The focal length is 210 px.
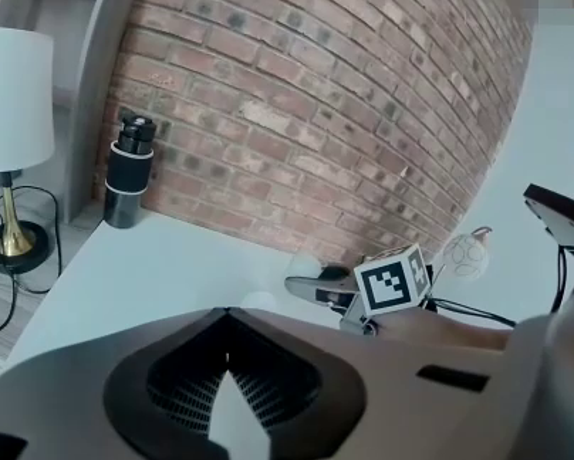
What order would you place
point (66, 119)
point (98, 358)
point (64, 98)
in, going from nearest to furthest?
point (98, 358)
point (64, 98)
point (66, 119)

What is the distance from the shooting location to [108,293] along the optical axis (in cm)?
27.9

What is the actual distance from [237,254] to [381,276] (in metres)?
0.397

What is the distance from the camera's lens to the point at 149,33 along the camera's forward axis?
279mm

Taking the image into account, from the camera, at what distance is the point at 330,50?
0.420 m

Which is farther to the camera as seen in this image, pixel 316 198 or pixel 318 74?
pixel 316 198

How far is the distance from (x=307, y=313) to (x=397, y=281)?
329 millimetres

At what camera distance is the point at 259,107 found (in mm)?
450

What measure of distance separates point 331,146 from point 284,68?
233 mm

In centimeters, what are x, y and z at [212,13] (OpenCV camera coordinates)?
(-12.4, -45.6, 30.2)

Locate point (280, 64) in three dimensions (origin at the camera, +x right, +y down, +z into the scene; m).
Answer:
(0.006, -0.369, 0.409)

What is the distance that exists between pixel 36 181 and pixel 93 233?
28.5 centimetres

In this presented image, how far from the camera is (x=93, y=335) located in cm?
21.6

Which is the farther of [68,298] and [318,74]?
[318,74]

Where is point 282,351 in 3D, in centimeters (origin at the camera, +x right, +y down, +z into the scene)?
(0.0, 4.6, 7.8)

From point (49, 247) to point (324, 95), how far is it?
0.707 m

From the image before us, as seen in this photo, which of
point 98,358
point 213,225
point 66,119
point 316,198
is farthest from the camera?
point 316,198

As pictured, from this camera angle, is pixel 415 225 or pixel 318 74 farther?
pixel 415 225

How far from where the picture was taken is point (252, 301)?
1.512 feet

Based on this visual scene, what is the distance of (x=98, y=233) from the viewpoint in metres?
0.346

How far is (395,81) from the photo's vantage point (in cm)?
50.8

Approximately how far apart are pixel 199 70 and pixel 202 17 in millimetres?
119

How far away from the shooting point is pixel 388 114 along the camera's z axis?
55.5 centimetres
